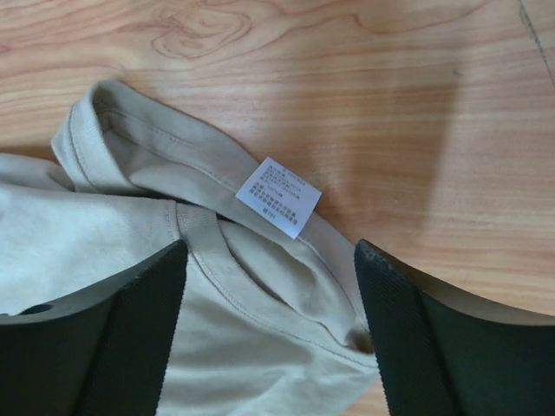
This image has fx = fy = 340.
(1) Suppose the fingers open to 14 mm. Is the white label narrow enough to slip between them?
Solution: No.
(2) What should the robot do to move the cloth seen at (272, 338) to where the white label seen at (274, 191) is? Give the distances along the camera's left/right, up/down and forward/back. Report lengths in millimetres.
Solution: Right by 1 mm, up by 77 mm, back by 33 mm.
